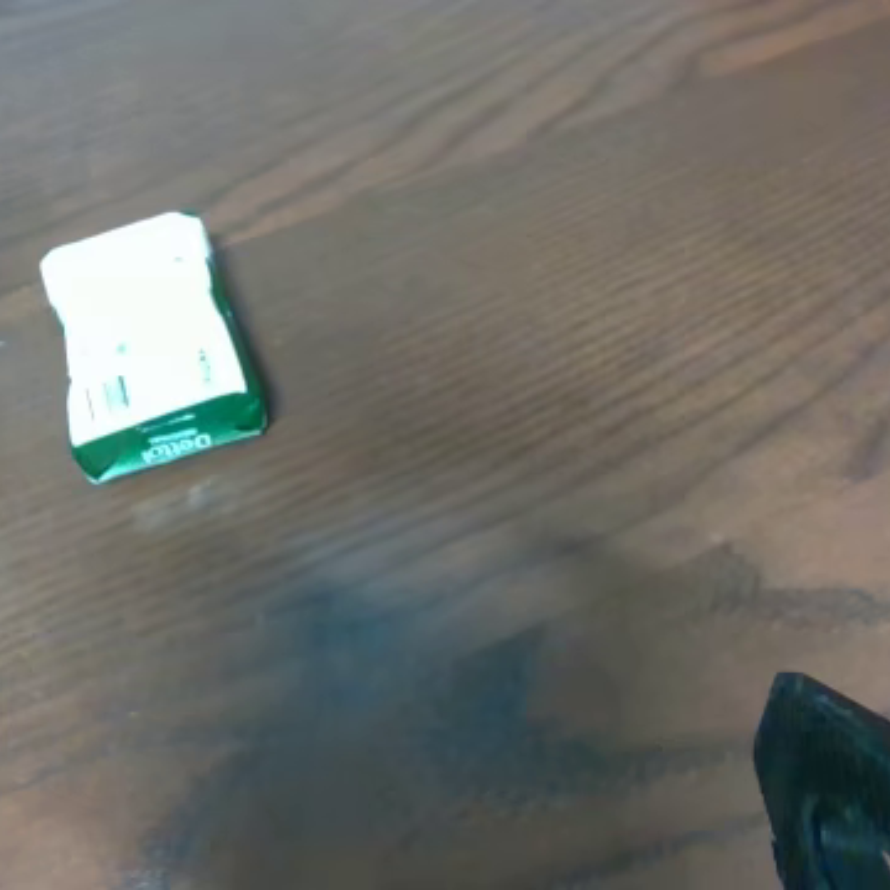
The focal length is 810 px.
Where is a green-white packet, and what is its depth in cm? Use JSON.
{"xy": [166, 404], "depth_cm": 23.3}
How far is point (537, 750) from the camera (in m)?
0.19
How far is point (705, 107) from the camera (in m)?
0.32
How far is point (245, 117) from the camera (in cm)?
35.5
